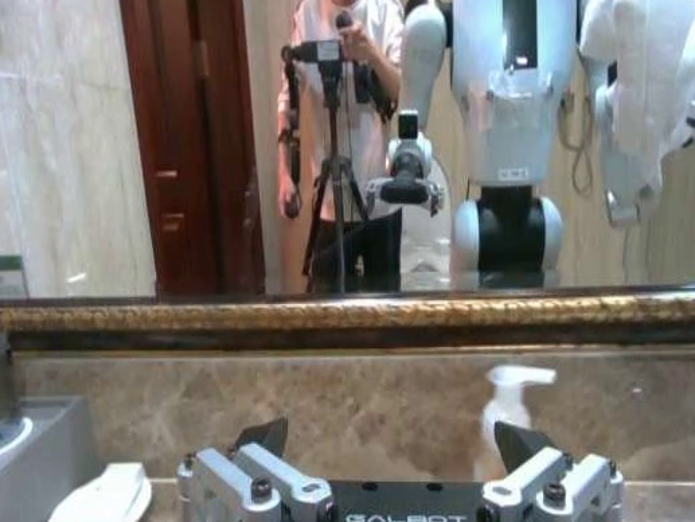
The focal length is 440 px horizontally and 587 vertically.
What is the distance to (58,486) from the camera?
0.492 m

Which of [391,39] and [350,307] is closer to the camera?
[350,307]

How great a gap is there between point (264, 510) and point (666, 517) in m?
0.481

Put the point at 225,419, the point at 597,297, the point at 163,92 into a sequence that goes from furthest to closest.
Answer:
the point at 163,92 → the point at 225,419 → the point at 597,297

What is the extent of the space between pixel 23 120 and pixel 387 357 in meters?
0.713

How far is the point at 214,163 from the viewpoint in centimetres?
178.5

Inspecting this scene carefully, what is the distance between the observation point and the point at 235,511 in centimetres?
14.1

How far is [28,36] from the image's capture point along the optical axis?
810mm

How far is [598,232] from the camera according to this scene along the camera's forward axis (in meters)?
2.383

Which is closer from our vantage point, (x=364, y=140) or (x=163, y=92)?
(x=364, y=140)

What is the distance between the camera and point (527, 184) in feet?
3.202

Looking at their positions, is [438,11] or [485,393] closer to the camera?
[485,393]

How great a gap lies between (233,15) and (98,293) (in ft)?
3.445

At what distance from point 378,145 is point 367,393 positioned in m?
1.059

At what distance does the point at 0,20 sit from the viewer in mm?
758

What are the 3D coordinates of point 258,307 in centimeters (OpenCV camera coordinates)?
(-9.7, 3.9, 49.3)

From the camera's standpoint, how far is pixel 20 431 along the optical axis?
0.484m

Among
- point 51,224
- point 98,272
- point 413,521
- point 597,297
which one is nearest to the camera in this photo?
point 413,521

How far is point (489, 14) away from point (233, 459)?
0.959m

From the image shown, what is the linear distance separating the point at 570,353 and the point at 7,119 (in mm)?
882

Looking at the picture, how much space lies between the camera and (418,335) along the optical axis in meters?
0.478

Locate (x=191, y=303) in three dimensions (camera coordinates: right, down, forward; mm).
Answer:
(-175, 36, 510)

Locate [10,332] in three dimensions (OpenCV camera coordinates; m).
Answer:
(-0.394, 0.064, 0.537)
